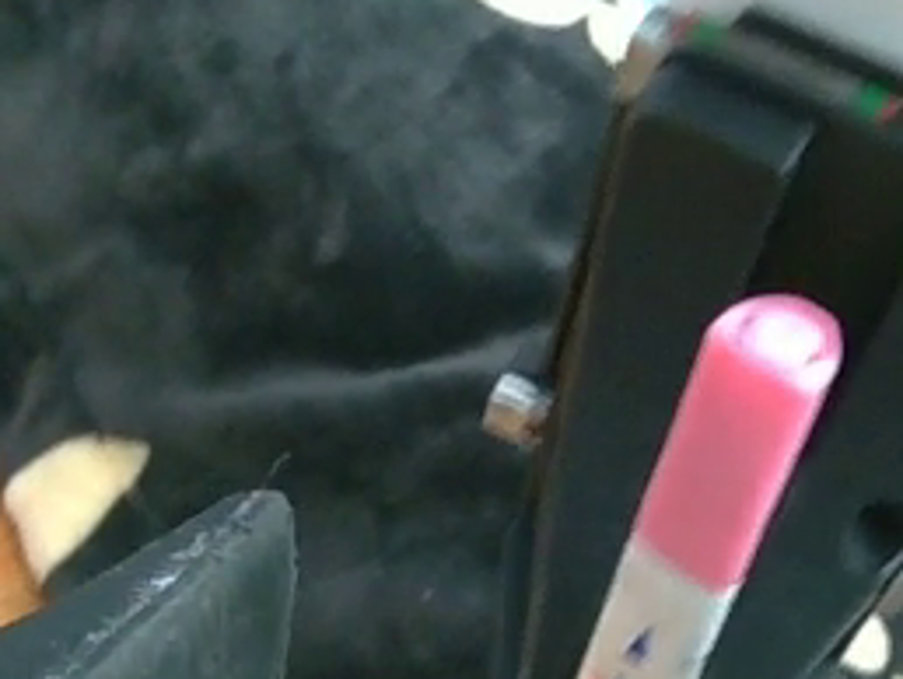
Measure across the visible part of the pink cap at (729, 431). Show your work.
Real size ≈ 1.2 cm
Edges: (681, 410), (796, 461)
Size in pixels = √((796 - 681)² + (461 - 410)²) = 126 px
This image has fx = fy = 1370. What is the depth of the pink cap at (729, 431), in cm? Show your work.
Depth = focal length × real size / size in pixels = 1370 × 1.2 / 126 = 13.0 cm
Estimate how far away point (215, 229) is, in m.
0.388
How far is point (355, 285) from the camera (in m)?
0.380
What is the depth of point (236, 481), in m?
0.378
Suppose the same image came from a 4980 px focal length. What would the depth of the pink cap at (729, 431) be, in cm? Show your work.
Depth = focal length × real size / size in pixels = 4980 × 1.2 / 126 = 47.4 cm
